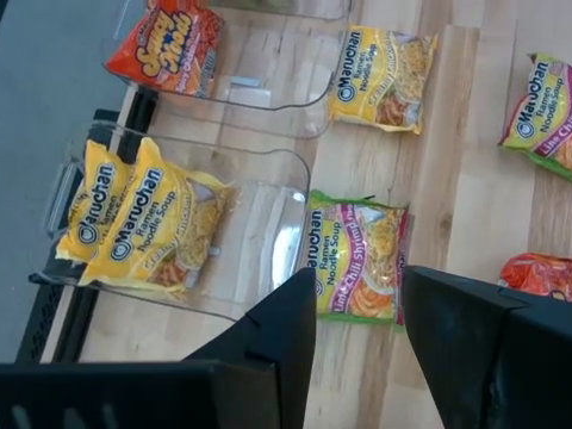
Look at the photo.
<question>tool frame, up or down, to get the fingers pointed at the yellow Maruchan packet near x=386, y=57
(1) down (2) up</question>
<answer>2</answer>
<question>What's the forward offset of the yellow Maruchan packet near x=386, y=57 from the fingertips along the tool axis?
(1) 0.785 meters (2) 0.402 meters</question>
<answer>2</answer>
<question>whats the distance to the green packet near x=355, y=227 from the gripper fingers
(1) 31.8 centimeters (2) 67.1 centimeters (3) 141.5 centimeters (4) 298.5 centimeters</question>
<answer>1</answer>
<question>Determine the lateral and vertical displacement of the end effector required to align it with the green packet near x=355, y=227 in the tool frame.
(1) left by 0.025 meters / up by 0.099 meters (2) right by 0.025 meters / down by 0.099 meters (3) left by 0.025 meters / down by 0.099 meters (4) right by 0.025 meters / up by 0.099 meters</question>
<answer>2</answer>
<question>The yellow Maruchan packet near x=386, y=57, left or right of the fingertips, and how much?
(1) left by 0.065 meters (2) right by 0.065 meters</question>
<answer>2</answer>
